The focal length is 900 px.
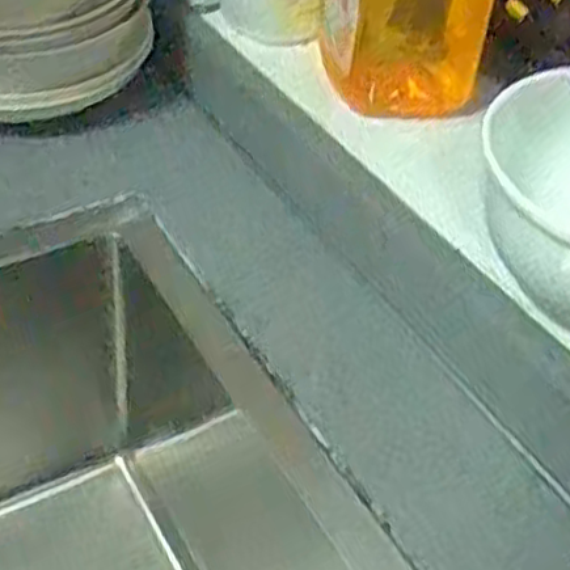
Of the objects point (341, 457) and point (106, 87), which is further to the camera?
point (106, 87)

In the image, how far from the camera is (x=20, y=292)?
0.508 m

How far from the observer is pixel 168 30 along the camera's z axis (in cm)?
56.6

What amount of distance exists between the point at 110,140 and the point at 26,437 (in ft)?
0.667

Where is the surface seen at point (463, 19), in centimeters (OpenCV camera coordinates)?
(10.5, -15.8, 53.8)

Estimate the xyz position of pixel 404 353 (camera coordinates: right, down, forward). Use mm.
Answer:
(57, 32, 447)

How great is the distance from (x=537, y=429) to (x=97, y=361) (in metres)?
0.282

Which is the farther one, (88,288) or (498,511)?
(88,288)

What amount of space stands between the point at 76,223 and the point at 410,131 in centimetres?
19.7

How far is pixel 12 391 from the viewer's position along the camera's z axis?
56.0 centimetres

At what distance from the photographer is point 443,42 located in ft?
1.748

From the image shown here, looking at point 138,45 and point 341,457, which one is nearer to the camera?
point 341,457

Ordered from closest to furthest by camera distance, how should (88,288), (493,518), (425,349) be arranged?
(493,518)
(425,349)
(88,288)

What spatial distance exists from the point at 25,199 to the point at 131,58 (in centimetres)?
11.9

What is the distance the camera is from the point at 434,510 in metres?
0.397

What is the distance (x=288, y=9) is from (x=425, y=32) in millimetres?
86

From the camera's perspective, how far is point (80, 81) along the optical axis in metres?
0.545

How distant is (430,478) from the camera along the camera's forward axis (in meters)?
0.409

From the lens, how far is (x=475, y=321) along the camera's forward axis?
0.439 meters

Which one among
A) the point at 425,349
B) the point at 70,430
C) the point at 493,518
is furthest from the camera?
the point at 70,430

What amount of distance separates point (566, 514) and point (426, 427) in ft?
0.220

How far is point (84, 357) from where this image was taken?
57.1cm

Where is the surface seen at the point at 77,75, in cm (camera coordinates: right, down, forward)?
(-12.8, -13.0, 54.0)
